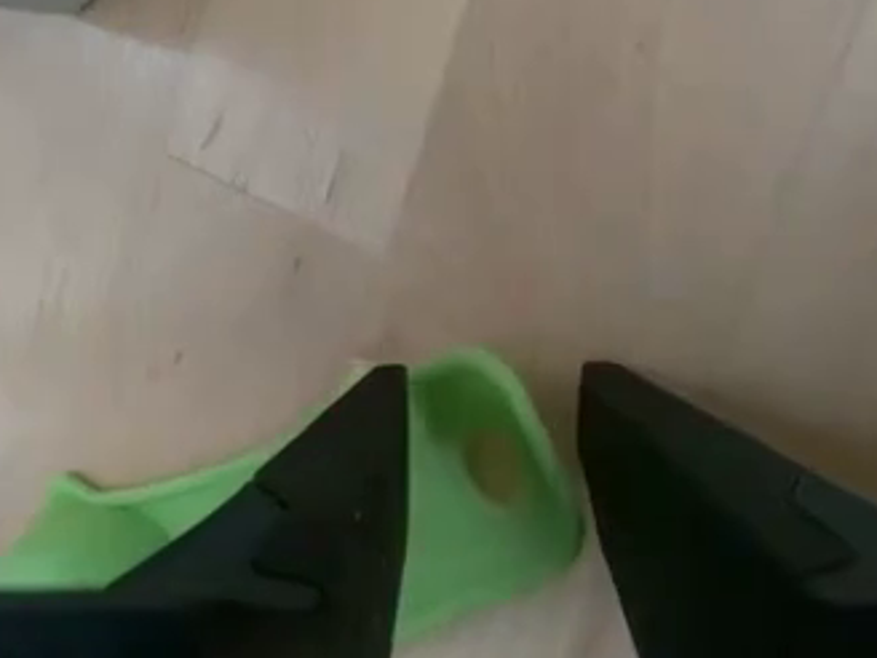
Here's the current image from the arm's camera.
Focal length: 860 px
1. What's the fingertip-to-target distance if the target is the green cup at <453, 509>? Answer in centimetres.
The green cup at <453, 509> is 1.7 cm away.
